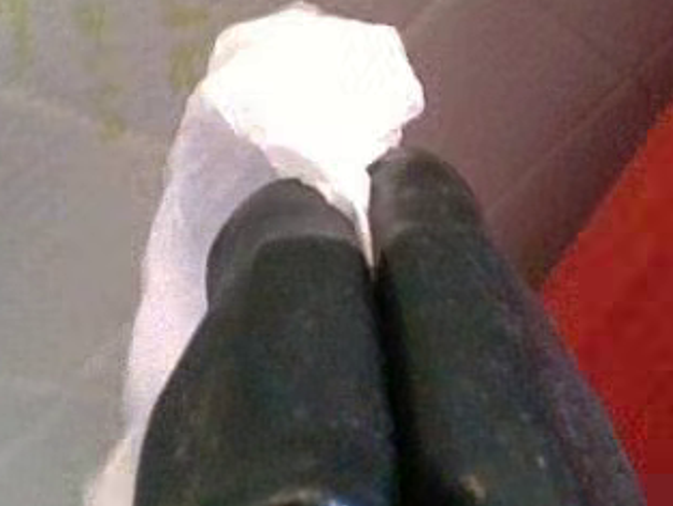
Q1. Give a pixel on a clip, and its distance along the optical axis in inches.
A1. clip not visible

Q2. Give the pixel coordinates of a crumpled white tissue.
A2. (276, 123)

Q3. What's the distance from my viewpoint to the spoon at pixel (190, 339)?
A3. no spoon in view

